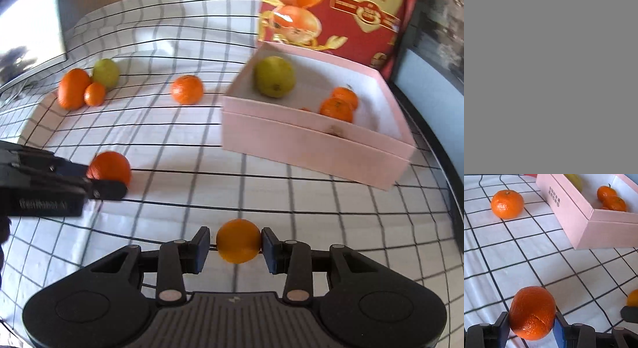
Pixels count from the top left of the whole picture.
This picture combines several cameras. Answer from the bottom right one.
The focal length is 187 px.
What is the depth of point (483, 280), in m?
0.196
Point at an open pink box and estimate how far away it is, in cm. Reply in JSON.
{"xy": [616, 229], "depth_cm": 23.3}
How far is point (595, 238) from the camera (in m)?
0.238
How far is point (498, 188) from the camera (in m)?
0.323
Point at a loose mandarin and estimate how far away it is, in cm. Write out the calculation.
Pixel: (507, 204)
Endpoints: (490, 204), (524, 204)
Apparent size = 524 − 490 = 34 px
Real size ≈ 4.7 cm
Depth = focal length × real size / apparent size = 187 × 4.7 / 34 = 25.8 cm
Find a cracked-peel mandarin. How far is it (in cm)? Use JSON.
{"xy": [531, 313], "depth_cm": 12.7}
